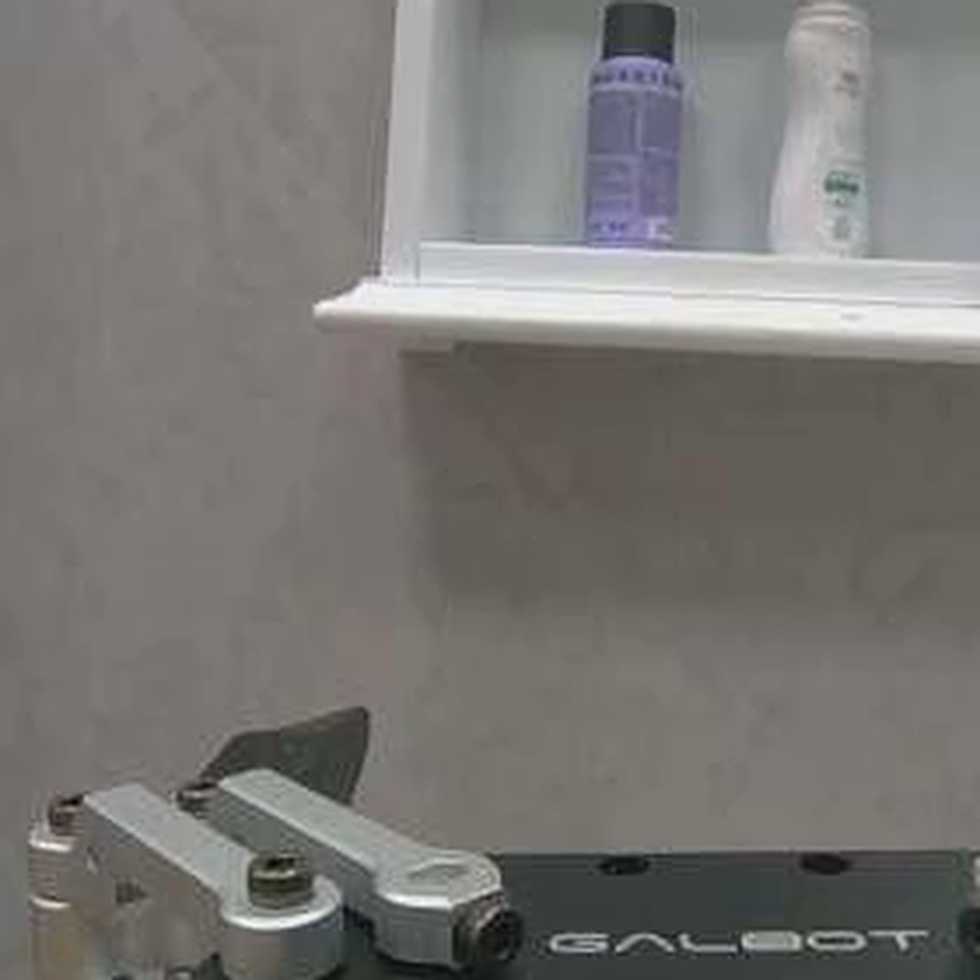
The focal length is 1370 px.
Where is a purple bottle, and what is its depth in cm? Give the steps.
Position in the image: (635, 117)
Edges: (588, 122), (679, 126)
Size in the image = sqrt((679 - 588)**2 + (126 - 122)**2) = 91 px
Physical size ~ 4.2 cm
Depth = focal length * physical size / size in the image = 1370 * 4.2 / 91 = 63.2 cm
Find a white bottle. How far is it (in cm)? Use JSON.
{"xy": [820, 197], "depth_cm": 61.8}
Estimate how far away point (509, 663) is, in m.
0.691
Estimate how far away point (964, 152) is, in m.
0.666
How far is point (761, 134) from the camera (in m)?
0.679
